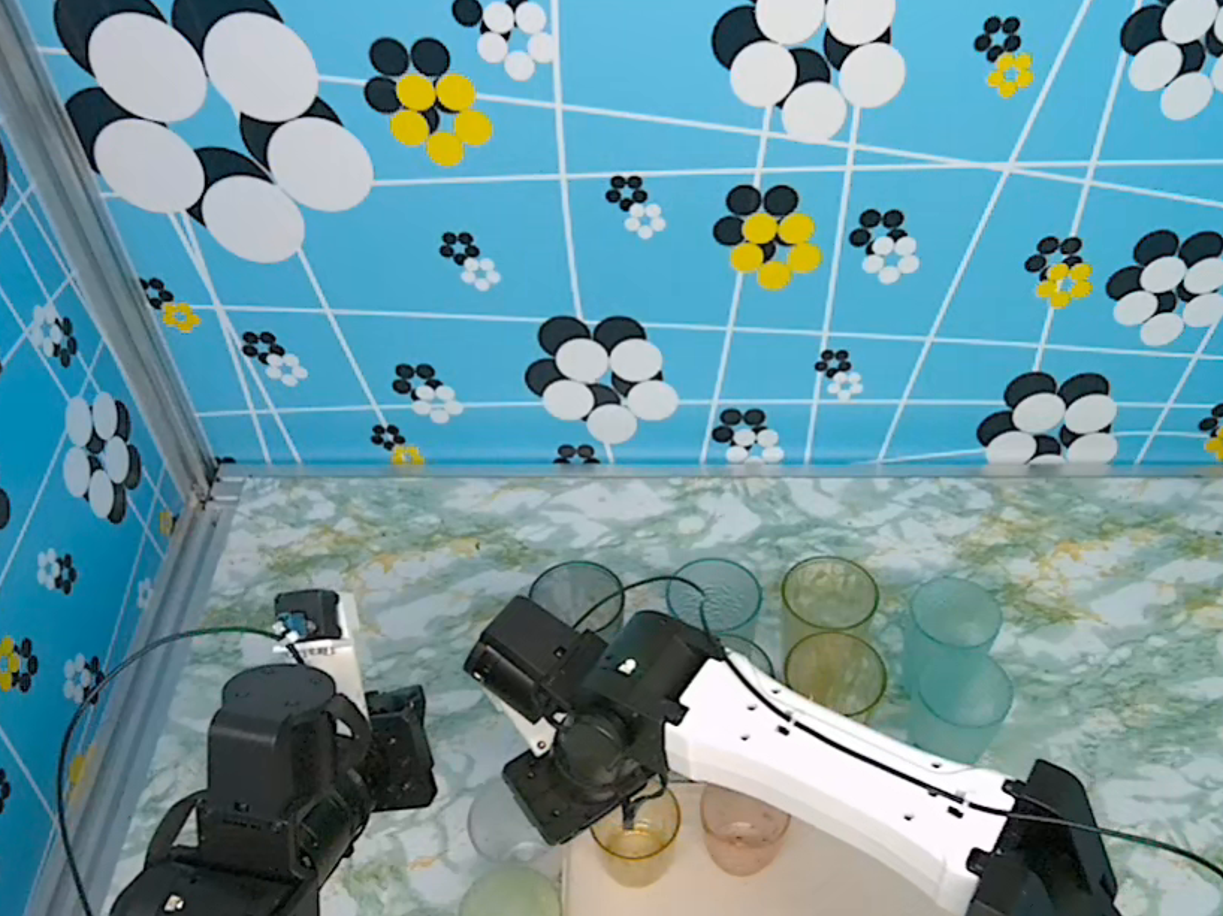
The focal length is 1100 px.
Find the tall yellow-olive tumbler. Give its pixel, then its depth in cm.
(824, 585), 97.6 cm
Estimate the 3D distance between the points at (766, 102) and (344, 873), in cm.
75.4
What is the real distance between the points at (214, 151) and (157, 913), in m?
0.725
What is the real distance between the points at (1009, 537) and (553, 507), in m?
0.490
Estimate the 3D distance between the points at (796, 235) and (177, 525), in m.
0.754
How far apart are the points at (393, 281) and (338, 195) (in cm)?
10.4
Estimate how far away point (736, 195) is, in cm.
101.5
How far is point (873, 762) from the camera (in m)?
0.566
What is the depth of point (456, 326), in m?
1.113
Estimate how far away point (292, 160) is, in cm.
98.5
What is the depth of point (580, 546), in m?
1.165
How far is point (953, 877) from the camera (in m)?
0.535
